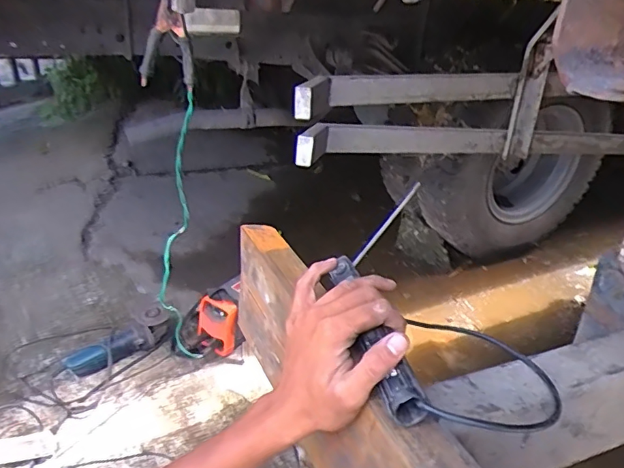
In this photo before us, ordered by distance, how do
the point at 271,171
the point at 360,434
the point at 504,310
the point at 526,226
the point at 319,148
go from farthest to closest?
the point at 271,171
the point at 526,226
the point at 504,310
the point at 319,148
the point at 360,434

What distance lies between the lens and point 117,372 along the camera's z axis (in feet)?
4.13

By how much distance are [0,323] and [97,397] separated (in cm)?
49.0

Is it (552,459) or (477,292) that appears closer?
(552,459)

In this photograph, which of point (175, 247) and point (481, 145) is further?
point (175, 247)

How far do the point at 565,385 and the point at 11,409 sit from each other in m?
1.23

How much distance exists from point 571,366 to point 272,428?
0.26 metres

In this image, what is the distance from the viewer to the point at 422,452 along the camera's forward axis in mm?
331

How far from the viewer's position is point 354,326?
15.07 inches

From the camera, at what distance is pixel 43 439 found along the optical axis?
3.602 ft

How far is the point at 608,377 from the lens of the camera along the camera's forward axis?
408 mm

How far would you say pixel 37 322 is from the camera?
1451mm

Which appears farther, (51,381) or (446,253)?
(446,253)

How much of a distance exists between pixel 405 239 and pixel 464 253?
230 millimetres

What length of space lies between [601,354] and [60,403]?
3.866ft

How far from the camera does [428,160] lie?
166.9cm

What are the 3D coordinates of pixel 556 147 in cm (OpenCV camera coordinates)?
(60.0, -21.3, 121.0)

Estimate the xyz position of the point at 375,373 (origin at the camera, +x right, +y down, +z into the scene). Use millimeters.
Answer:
(45, 99, 349)

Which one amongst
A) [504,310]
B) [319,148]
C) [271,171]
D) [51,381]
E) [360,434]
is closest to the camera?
[360,434]

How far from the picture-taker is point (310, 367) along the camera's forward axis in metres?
0.38

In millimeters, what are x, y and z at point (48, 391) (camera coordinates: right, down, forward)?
(-649, 388, 1211)

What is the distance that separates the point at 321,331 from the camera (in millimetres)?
385

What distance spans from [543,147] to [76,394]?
129.1 cm
